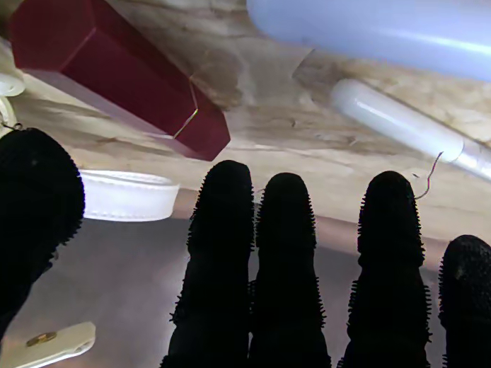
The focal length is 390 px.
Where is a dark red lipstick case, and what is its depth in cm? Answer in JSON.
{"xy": [114, 67], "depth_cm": 9.3}
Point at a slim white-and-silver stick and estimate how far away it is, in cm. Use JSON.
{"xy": [433, 145], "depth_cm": 12.2}
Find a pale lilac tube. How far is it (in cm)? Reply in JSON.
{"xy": [472, 39], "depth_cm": 6.6}
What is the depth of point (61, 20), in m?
0.085
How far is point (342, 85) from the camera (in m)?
0.109
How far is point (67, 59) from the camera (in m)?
0.084
